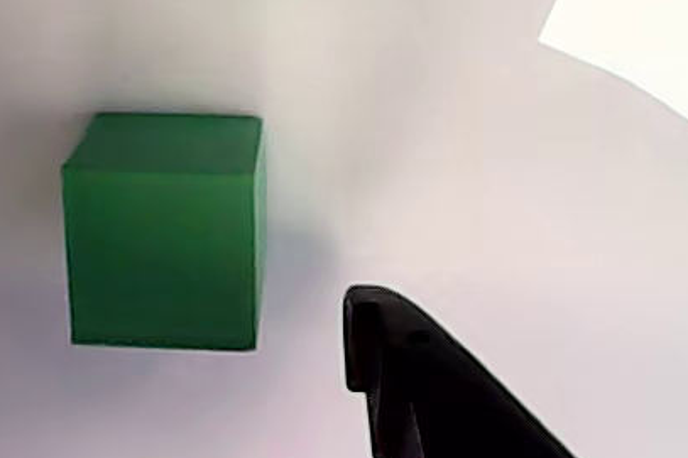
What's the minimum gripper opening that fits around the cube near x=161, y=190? 22 mm or so.
